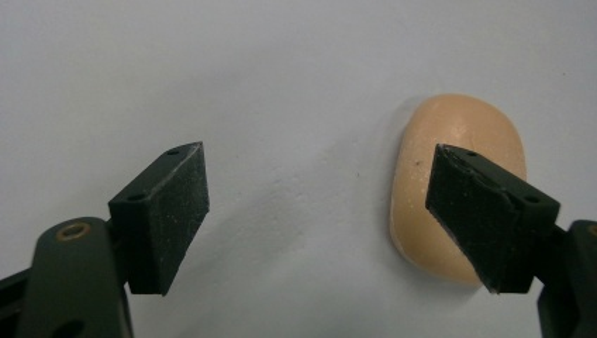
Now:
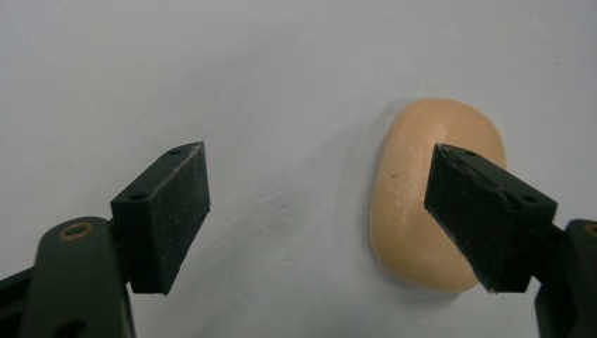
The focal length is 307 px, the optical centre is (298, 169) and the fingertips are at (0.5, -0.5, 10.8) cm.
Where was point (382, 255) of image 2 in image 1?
[404, 244]
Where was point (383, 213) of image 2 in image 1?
[406, 200]
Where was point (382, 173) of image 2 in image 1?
[404, 162]
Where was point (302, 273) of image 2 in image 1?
[318, 262]
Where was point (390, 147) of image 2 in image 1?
[412, 137]
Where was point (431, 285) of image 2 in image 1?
[454, 275]
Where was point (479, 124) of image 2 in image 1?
[496, 120]
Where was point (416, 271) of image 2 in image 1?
[440, 259]
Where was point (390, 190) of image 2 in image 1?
[414, 178]
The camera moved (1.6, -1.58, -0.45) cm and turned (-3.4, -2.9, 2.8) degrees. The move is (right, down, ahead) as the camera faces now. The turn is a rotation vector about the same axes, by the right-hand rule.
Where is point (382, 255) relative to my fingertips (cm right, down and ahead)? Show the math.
In image 1: (404, 244)
Lens distortion: small
Corrected for the turn = (404, 244) rotated by (3.4, 2.9, -2.8) degrees = (423, 221)
Parallax in x = 423 - 382 = 41 px
Pixels from centre = 423 - 298 = 125 px
Depth = (focal length * move right - pixels from centre * move ahead) / parallax = (307 * 1.6 - 125 * (-0.45)) / 41 = (491.2 - (-56.25)) / 41 = 547.45 / 41 = 13.4 cm
Right of the camera = (x - centre x) * depth / focal length = (382 - 298) * 13.4 / 307 = 3.7 cm
Down from the camera = (y - centre y) * depth / focal length = (255 - 169) * 13.4 / 307 = 3.8 cm
From the fingertips = (right, down, depth) - fingertips = (3.7, 3.8, 13.4) - (0.5, -0.5, 10.8) = (3.2, 4.3, 2.6) cm
Between the fingers? no
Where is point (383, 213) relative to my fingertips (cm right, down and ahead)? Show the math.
In image 1: (406, 200)
Lens distortion: small
Corrected for the turn = (406, 200) rotated by (3.4, 2.9, -2.8) degrees = (424, 176)
Parallax in x = 424 - 383 = 41 px
Pixels from centre = 424 - 298 = 126 px
Depth = (focal length * move right - pixels from centre * move ahead) / parallax = (307 * 1.6 - 126 * (-0.45)) / 41 = (491.2 - (-56.7)) / 41 = 547.9 / 41 = 13.4 cm
Right of the camera = (x - centre x) * depth / focal length = (383 - 298) * 13.4 / 307 = 3.7 cm
Down from the camera = (y - centre y) * depth / focal length = (213 - 169) * 13.4 / 307 = 1.9 cm
From the fingertips = (right, down, depth) - fingertips = (3.7, 1.9, 13.4) - (0.5, -0.5, 10.8) = (3.2, 2.4, 2.6) cm
Between the fingers? no
